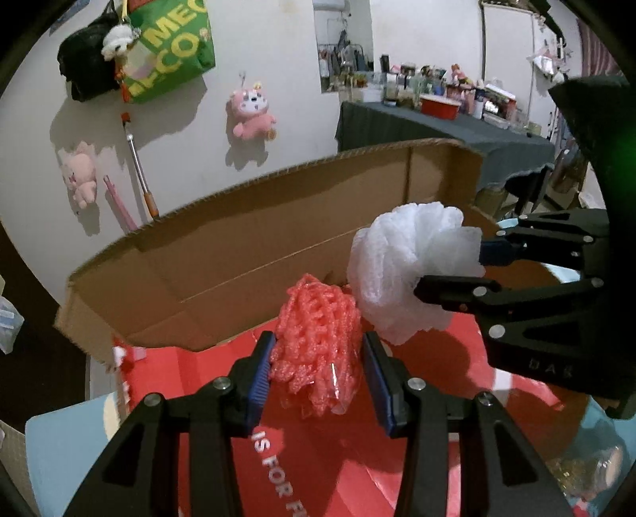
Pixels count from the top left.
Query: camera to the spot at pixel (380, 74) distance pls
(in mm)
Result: I'd estimate 812 millimeters.
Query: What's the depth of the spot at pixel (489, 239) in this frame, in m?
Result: It's roughly 0.125 meters from the lens.
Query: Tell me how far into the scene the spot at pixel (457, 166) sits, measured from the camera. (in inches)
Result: The depth is 7.7 inches.
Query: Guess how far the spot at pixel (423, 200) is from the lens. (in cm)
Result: 21.8 centimeters or so.
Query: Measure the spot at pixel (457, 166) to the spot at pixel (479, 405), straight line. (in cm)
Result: It comes to 22.0 centimeters.
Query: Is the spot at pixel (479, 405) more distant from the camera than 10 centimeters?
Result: no
